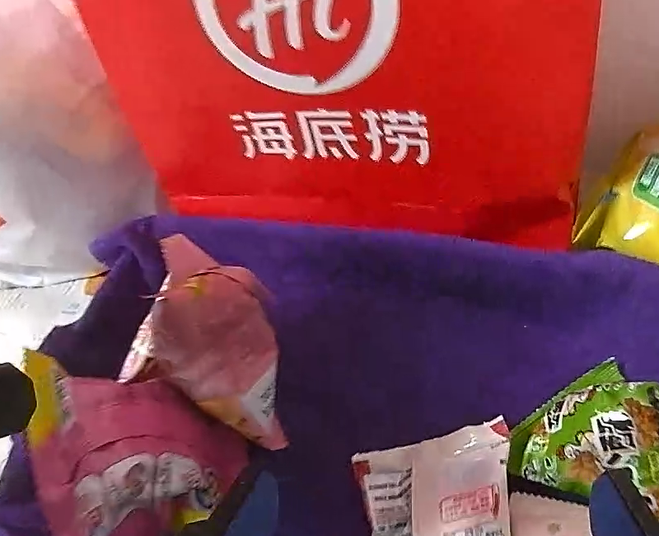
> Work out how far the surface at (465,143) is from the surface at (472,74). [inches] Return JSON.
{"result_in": 1.3}
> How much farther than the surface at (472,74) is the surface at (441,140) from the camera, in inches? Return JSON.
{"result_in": 1.1}
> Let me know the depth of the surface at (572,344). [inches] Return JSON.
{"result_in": 8.4}
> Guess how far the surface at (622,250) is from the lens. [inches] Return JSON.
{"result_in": 8.6}
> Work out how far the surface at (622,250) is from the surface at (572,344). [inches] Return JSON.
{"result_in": 2.2}
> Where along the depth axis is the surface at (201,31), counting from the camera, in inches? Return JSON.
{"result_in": 7.7}
